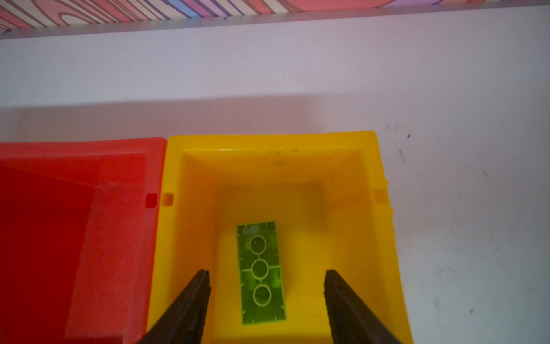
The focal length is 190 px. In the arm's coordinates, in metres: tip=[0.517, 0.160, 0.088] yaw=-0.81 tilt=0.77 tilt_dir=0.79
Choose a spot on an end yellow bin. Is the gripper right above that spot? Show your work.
End yellow bin: pixel (384, 238)
Going straight down, the gripper lands at: (269, 267)
Offset right in the picture: about 0.059 m
Offset up in the picture: about 0.020 m
Picture right, in the arm's axes = (cos(yaw), sin(yaw)) = (cos(-0.81), sin(-0.81)) = (0.689, -0.724)
Picture up, in the arm's axes = (-sin(yaw), cos(yaw)) = (0.724, 0.689)
Move = offset right * picture right + offset up * picture up = 0.059 * (0.689, -0.724) + 0.020 * (0.724, 0.689) = (0.055, -0.029) m
New position = tip + move = (0.517, 0.160) + (0.055, -0.029) = (0.572, 0.131) m
Distance to move = sqrt(0.055^2 + (-0.029)^2) = 0.062 m
Lined up (within 0.02 m)? 0.062 >= 0.02, so no
